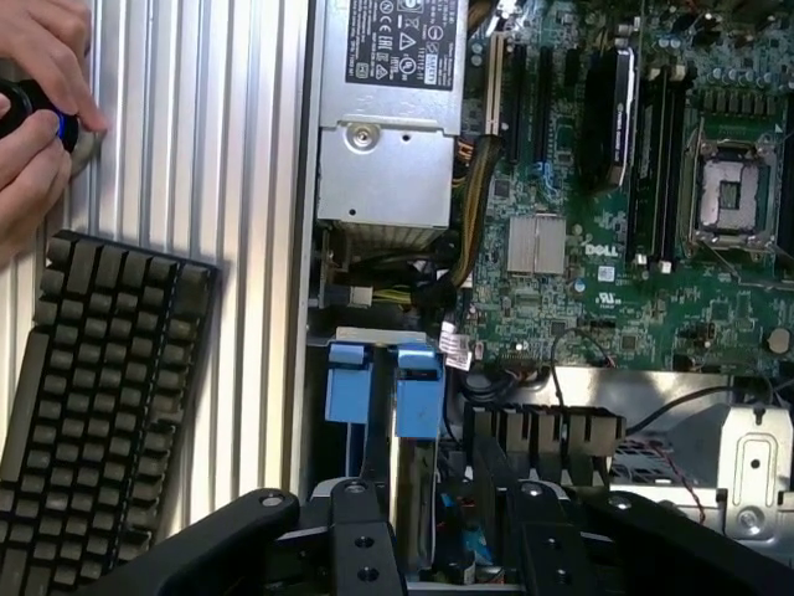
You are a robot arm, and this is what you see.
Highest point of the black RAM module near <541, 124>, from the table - 2.4 cm
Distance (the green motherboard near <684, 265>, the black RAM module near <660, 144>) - 10.2 cm
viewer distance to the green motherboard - 39.0 cm
